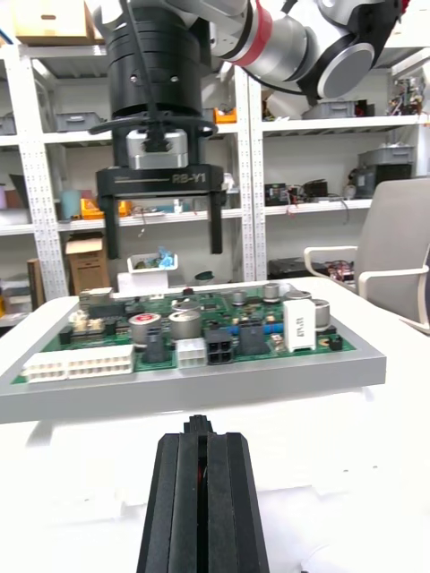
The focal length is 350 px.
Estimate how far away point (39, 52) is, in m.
2.052
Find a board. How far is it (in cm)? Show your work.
Position in the image: (206, 345)
Edges: (28, 360), (356, 333)
Span in pixels = √((356 - 28)² + (360 - 333)²) = 329 px
Physical span ≈ 18.2 cm
Depth = focal length × physical span / span in pixels = 350 × 18.2 / 329 = 19.4 cm
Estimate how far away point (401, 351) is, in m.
0.489
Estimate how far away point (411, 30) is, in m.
2.192
